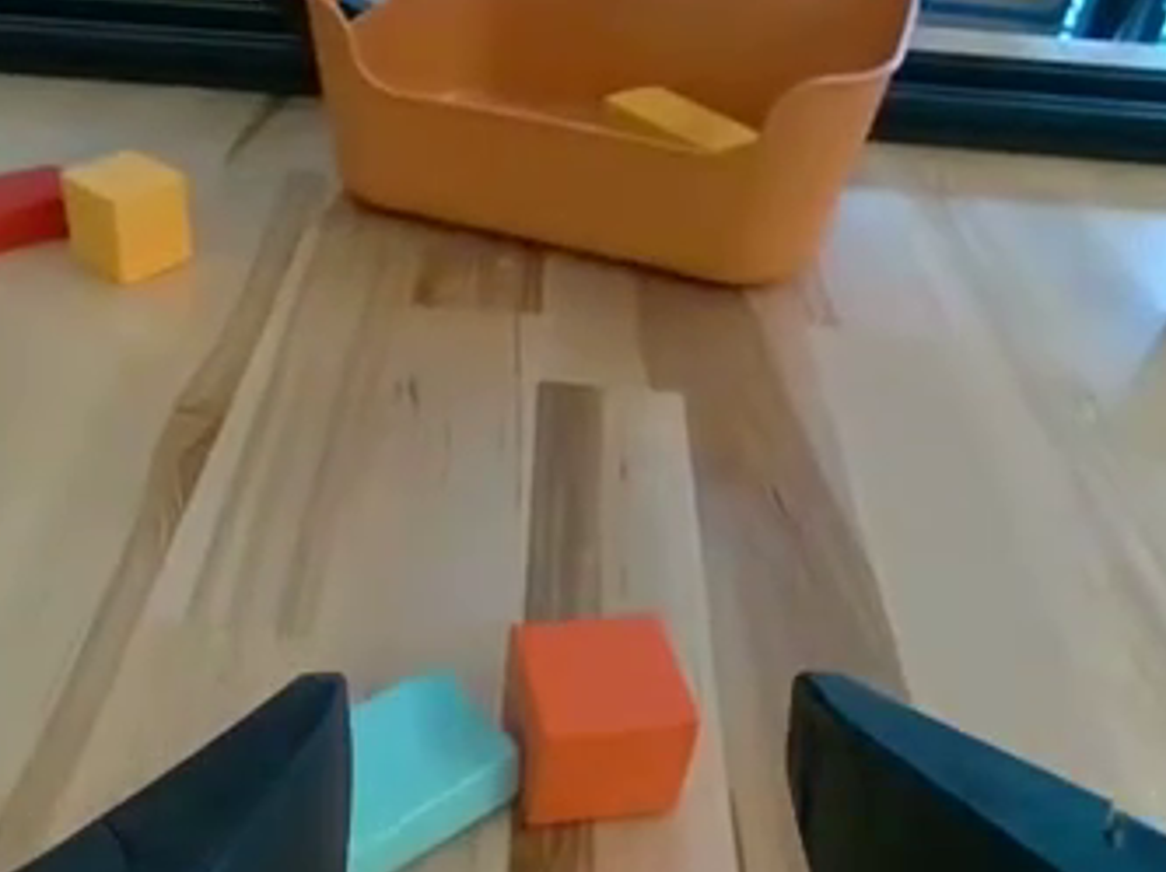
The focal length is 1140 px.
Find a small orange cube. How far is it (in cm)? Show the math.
Pixel: (600, 709)
Edges: (592, 622), (610, 817)
Size in pixels = √((610 - 592)² + (817 - 622)²) = 196 px
Actual size ≈ 3.8 cm
Depth = focal length × actual size / size in pixels = 1140 × 3.8 / 196 = 22.1 cm
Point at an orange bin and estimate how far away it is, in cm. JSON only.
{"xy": [537, 15], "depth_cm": 48.2}
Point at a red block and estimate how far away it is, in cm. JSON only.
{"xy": [1, 211], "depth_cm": 38.2}
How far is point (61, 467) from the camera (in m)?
0.30
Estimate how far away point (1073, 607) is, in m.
0.28
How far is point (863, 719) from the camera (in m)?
0.09
